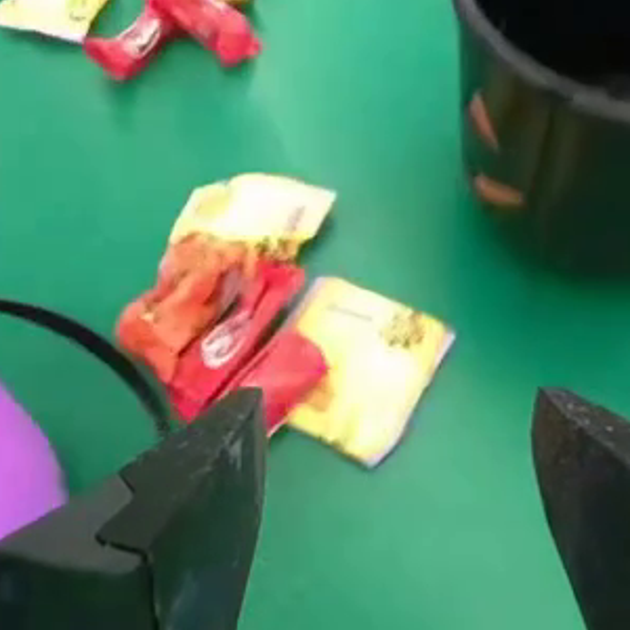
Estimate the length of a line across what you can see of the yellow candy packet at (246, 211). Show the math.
Actual span ≈ 7.4 cm
Endpoints: (188, 203), (321, 223)
Span in the image = √((321 - 188)² + (223 - 203)²) = 134 px
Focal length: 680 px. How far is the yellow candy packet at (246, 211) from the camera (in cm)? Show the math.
Distance from the camera = focal length × actual span / span in the image = 680 × 7.4 / 134 = 37.6 cm
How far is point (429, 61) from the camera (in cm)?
44.2
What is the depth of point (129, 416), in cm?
33.4
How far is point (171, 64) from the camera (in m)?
0.461
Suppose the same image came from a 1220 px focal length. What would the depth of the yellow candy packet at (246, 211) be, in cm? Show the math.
Distance from the camera = focal length × actual span / span in the image = 1220 × 7.4 / 134 = 67.4 cm
